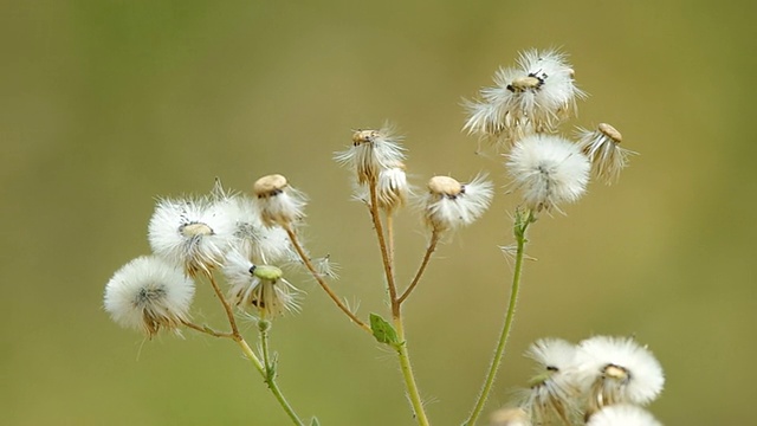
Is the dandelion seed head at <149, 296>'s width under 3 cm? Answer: yes
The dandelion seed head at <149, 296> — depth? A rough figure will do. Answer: 23 cm, roughly.
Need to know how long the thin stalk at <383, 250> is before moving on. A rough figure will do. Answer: Around 2 cm, longest side.
